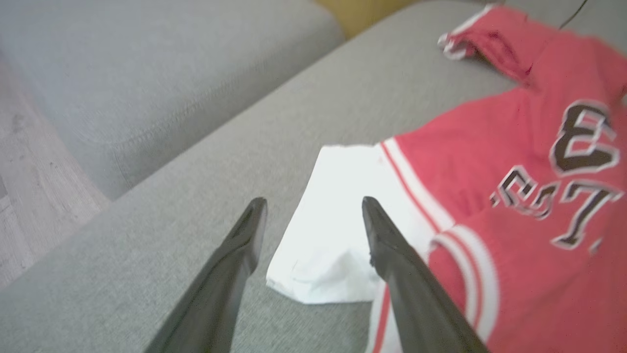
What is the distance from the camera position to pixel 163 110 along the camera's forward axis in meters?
0.334

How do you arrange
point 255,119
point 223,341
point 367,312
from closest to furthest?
point 223,341 < point 367,312 < point 255,119

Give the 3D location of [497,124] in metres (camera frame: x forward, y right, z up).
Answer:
(0.223, 0.175, 0.059)

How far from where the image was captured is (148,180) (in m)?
0.235

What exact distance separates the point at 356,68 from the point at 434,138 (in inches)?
6.24

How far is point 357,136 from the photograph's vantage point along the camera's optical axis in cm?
23.5

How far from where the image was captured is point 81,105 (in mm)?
337

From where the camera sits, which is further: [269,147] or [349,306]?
[269,147]

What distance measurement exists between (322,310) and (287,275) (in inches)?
1.21

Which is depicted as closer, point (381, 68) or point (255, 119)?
point (255, 119)

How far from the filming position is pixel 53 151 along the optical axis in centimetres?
75.8

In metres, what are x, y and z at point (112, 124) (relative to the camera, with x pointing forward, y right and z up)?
(0.317, -0.274, 0.085)

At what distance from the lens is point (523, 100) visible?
227mm

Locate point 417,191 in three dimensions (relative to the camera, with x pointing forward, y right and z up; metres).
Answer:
(0.185, 0.080, -0.004)

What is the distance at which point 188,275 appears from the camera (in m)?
0.169

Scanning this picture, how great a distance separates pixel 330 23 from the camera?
20.27 inches

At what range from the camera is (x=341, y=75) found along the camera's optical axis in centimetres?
30.8

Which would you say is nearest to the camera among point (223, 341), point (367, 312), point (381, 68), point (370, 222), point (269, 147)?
point (223, 341)

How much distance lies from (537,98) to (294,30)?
404mm

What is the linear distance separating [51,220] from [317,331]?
85.7 centimetres

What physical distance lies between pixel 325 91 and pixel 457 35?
7.32 inches

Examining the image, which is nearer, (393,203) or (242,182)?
(393,203)

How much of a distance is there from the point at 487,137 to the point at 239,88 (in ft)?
1.147
